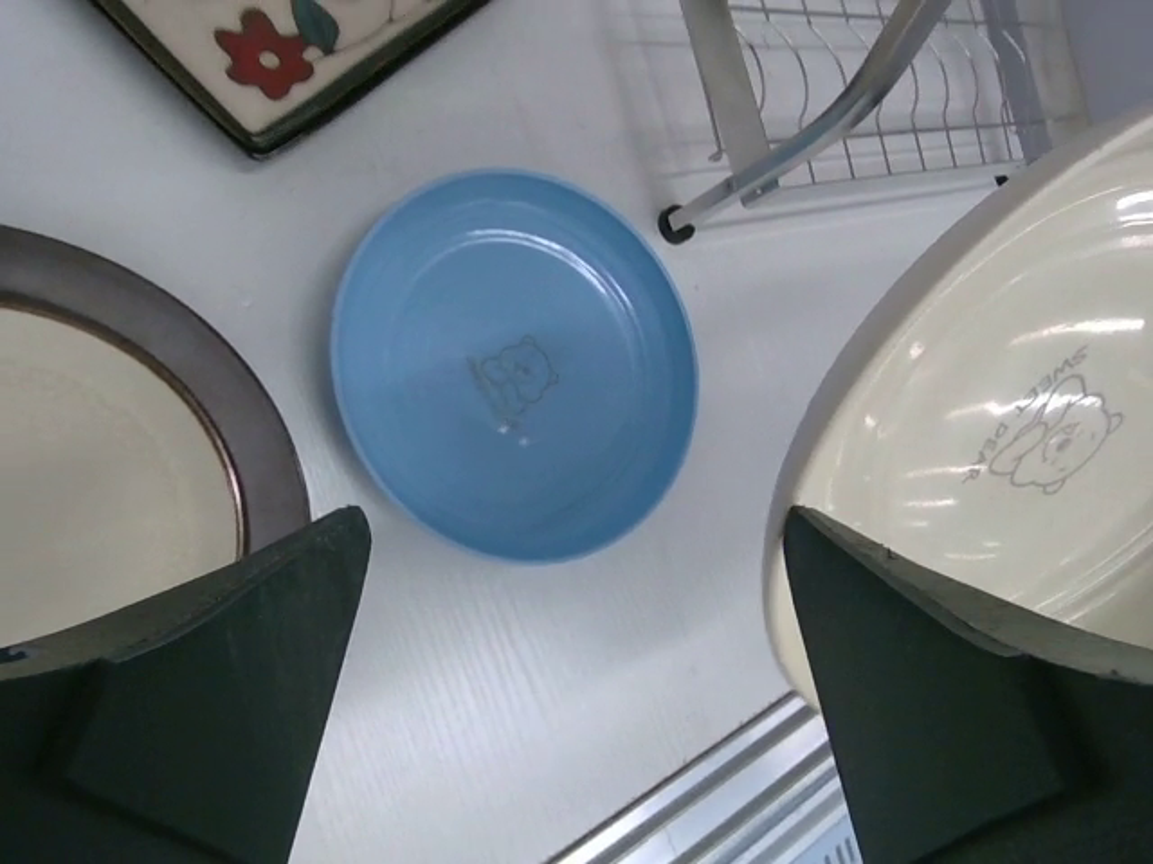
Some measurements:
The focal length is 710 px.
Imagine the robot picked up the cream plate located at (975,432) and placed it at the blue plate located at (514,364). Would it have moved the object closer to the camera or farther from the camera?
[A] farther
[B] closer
A
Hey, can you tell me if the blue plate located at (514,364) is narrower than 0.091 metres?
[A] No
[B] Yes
A
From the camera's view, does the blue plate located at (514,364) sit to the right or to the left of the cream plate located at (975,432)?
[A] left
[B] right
A
